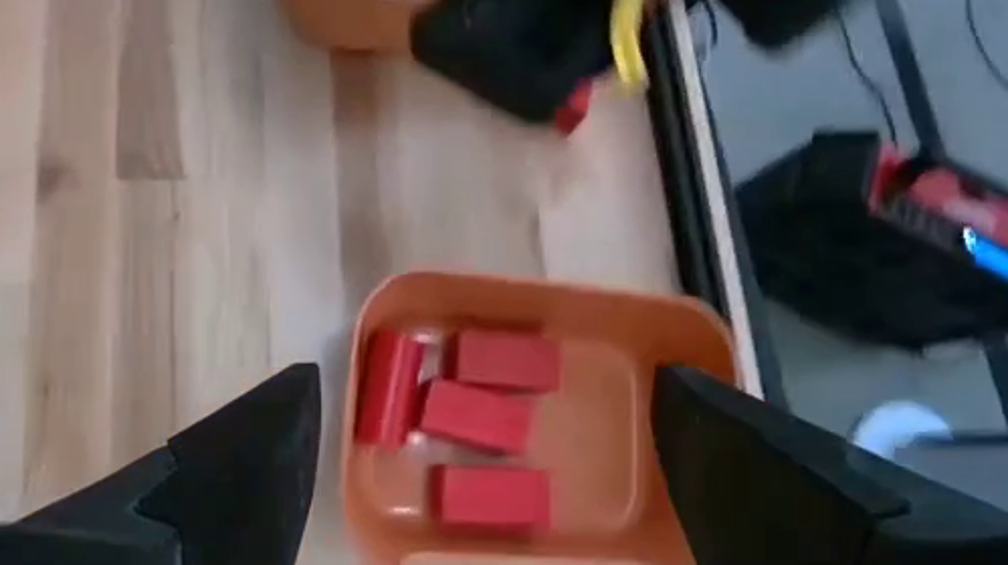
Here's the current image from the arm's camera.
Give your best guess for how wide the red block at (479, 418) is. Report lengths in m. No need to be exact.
Somewhere near 0.03 metres.
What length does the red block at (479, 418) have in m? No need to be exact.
Around 0.06 metres, longest side.
